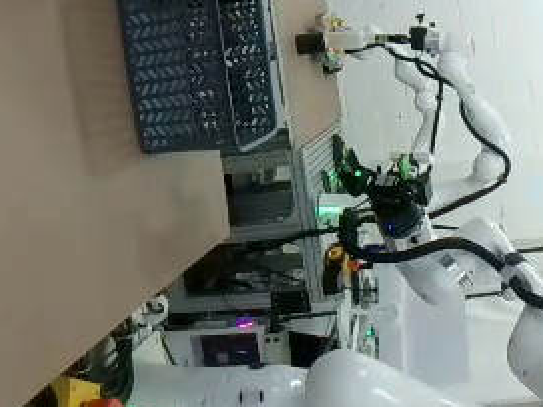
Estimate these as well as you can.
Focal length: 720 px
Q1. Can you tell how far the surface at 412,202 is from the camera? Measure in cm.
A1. around 119.5 cm

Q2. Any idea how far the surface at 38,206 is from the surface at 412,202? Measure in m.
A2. around 0.710 m

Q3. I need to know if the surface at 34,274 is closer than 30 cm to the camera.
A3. nope

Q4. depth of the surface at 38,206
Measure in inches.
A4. around 25.4 in

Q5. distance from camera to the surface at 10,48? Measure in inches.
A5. around 24.4 in

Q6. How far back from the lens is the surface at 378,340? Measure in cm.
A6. around 292.5 cm

